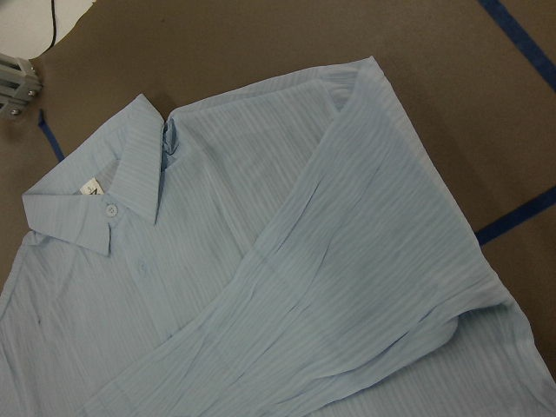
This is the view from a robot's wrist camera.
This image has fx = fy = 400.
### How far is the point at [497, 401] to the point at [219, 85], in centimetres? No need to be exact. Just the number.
33

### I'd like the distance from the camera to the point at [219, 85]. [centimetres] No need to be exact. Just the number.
37

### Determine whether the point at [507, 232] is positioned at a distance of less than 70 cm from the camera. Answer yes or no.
yes

